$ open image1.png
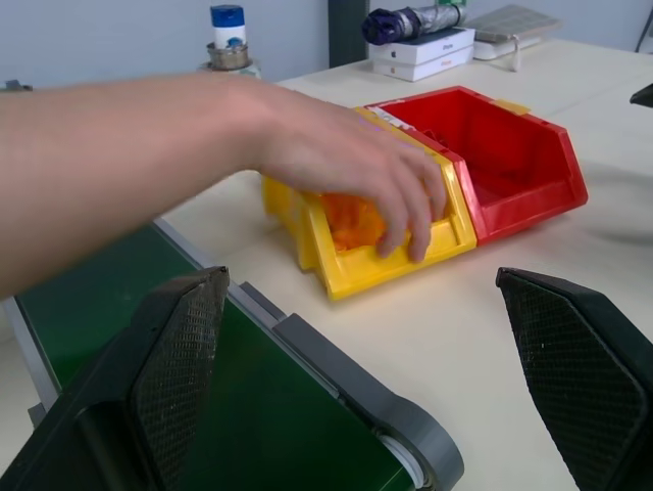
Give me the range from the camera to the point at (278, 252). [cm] About 33.3 centimetres
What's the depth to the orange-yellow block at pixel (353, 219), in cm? About 32.6 centimetres
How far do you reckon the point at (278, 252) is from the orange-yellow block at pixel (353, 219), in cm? About 6.8 centimetres
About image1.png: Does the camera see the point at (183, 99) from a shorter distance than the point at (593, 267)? Yes
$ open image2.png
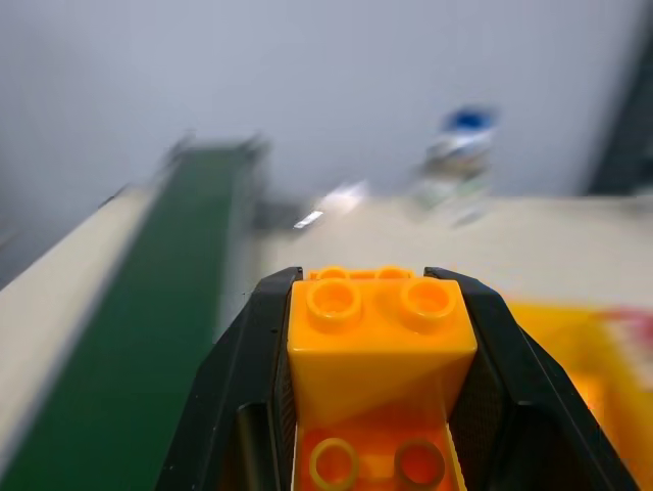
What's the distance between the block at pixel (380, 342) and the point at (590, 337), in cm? About 22.2 centimetres
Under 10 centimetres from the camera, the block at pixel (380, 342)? Yes
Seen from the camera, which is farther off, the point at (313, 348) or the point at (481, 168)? The point at (481, 168)
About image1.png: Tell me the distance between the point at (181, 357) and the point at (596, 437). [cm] About 7.4 centimetres
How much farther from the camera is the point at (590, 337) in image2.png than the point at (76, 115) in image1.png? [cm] 6.7 centimetres
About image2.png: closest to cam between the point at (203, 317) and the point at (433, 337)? The point at (433, 337)
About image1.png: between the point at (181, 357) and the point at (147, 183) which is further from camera The point at (147, 183)
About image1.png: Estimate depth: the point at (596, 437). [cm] About 6.7 centimetres
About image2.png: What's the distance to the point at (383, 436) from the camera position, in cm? About 7.9 centimetres
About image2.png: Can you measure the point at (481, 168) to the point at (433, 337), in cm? About 47.9 centimetres
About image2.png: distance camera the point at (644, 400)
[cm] About 19.0 centimetres
